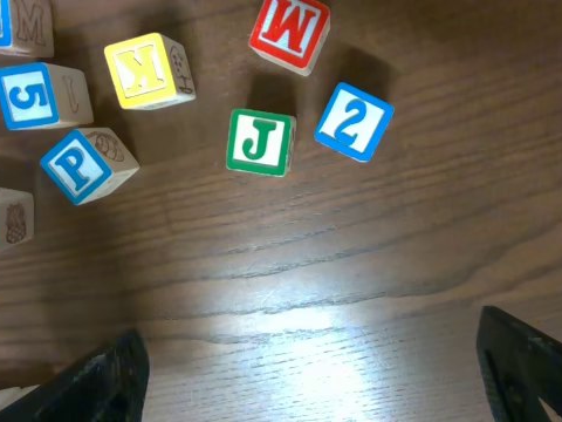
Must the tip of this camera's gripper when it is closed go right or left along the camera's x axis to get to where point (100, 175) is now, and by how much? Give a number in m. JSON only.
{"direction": "left", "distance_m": 0.098}

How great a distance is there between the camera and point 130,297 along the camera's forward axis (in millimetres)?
250

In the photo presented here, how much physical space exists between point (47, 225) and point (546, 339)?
0.27 meters

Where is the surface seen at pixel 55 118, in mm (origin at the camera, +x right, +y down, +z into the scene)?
(-115, -47, 198)

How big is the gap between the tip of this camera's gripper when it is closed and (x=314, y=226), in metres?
0.13

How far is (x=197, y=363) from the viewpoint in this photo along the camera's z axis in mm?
256

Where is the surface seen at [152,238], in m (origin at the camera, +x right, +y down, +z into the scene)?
(-0.079, 0.017, 0.239)

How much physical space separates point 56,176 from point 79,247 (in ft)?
0.20

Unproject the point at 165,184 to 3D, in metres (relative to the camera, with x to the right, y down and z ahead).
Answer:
(-0.068, -0.016, 0.230)

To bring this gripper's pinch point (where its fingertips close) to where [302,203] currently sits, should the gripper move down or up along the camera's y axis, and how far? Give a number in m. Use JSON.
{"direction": "up", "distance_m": 0.039}

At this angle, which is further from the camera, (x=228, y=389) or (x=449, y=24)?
(x=228, y=389)

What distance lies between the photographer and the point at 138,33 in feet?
0.70

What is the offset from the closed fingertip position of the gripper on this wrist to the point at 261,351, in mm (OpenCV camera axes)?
(-17, 56, 153)

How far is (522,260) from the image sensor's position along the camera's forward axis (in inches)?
8.40

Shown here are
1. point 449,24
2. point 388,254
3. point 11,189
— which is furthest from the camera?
point 11,189

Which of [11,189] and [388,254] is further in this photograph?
[11,189]

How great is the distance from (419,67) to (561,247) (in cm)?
13.1

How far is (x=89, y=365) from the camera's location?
75mm

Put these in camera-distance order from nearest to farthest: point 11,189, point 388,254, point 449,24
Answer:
point 449,24 → point 388,254 → point 11,189

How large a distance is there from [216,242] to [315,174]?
0.241 ft

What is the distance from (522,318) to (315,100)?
7.04 inches

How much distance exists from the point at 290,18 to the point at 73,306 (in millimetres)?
224

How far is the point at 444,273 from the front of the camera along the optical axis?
8.70 inches

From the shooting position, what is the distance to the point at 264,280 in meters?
0.24

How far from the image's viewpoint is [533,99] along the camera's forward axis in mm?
194

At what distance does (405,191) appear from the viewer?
0.700 ft
